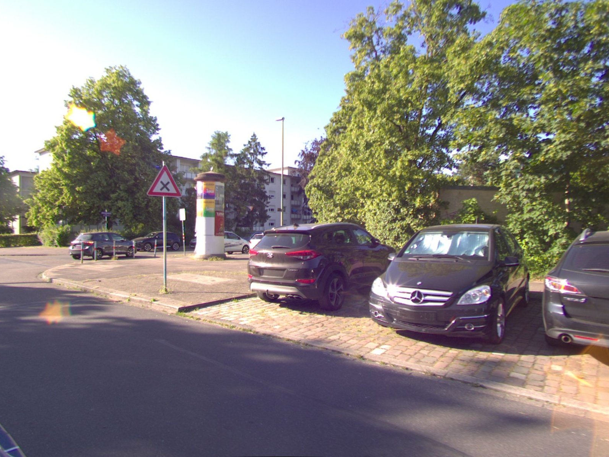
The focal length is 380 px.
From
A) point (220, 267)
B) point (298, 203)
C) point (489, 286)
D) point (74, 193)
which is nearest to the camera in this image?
point (489, 286)

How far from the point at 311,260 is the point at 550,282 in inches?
138

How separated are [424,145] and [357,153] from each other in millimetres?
2401

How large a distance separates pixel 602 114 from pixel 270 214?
6382 cm

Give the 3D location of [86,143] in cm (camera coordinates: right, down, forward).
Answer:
(-2028, -773, 3411)

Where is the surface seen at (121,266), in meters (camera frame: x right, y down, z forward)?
(-7.50, 1.53, 15.18)

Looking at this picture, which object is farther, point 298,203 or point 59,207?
point 298,203

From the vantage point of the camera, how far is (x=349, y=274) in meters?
7.72

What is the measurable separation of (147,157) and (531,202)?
33.4 metres

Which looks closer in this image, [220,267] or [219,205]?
[220,267]

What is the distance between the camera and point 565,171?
10.3m

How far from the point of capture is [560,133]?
33.6ft

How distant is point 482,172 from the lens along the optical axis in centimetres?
5641

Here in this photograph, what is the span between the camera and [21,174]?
7157cm

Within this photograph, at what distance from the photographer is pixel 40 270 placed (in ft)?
48.0

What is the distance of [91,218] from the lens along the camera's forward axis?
3301cm

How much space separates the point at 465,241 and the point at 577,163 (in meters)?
5.13

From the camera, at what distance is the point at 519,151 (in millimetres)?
9206

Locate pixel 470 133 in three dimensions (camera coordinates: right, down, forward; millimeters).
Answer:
(4015, -2244, 9472)

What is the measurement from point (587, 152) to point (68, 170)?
35983mm

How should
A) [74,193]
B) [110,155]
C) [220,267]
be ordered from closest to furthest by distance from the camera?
[220,267] → [74,193] → [110,155]

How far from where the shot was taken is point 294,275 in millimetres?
6757

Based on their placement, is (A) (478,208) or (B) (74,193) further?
(B) (74,193)
